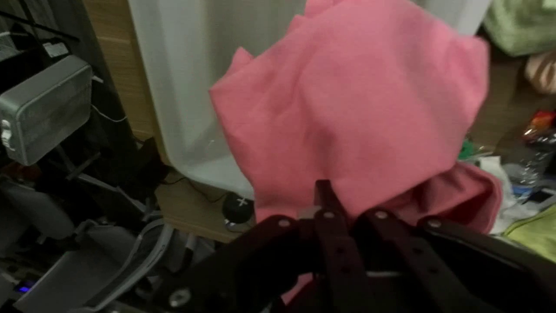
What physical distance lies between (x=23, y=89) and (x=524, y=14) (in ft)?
6.646

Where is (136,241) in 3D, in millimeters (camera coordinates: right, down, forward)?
(-900, 521, 2007)

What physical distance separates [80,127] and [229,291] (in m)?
2.646

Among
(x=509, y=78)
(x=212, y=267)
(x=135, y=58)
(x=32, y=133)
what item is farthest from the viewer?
(x=32, y=133)

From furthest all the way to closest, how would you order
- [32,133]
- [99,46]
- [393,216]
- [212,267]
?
[32,133], [99,46], [393,216], [212,267]

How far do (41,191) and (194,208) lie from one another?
169.1 cm

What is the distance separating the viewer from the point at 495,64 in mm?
542

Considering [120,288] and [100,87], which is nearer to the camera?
[120,288]

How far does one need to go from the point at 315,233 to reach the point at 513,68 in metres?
0.600

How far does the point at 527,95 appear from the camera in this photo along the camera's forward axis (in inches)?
22.10

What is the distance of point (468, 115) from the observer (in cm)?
13.7

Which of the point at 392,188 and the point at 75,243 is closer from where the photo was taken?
the point at 392,188

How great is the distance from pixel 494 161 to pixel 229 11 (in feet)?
1.837

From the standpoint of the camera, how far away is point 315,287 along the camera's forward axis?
0.091m

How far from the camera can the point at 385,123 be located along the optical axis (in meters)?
0.139

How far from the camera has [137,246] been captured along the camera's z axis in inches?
73.19

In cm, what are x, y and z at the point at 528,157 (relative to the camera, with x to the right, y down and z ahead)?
(47.1, -0.1, 60.3)

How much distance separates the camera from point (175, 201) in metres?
1.119

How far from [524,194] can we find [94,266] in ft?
7.757

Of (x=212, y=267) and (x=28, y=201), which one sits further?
(x=28, y=201)

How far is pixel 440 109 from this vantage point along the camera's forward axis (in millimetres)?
137

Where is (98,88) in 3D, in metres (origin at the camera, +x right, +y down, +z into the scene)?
(-1.126, -0.434, 1.991)

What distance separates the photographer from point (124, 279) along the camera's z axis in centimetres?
156.2
